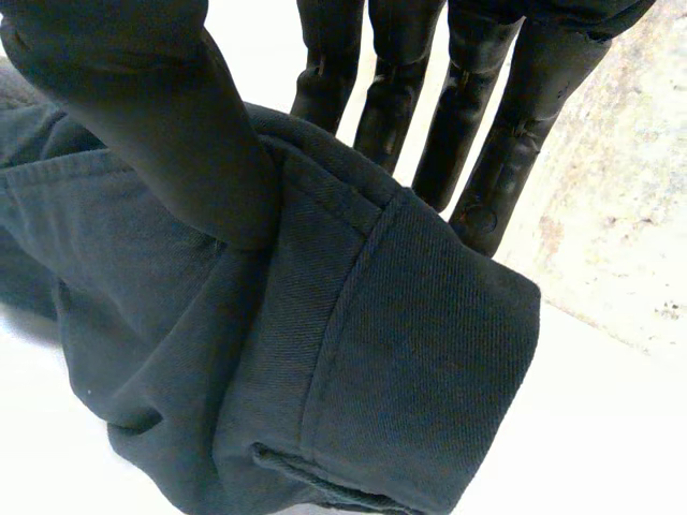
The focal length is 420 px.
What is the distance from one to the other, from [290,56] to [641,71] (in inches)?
24.98

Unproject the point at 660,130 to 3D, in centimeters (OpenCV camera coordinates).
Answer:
(41.9, -16.2, 54.7)

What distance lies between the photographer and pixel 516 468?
287mm

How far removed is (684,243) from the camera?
54.1 cm

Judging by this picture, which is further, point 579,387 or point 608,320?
point 608,320

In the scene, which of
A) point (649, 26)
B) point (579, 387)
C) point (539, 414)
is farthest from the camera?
point (649, 26)

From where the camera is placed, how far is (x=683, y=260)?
21.38 inches

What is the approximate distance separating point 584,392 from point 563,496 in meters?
0.17

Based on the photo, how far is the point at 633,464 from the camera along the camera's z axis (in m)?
0.33

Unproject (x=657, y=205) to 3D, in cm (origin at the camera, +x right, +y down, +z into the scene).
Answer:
(42.2, -6.4, 55.6)

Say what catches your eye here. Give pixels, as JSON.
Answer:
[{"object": "garment", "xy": [354, 354]}]

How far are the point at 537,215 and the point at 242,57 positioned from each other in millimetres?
634

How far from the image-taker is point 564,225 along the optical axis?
2.071 feet

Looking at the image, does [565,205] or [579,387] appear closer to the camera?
[579,387]

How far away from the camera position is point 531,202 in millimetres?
658

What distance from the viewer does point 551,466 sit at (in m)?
0.30

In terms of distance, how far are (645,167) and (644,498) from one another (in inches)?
17.18

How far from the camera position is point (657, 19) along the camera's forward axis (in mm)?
540
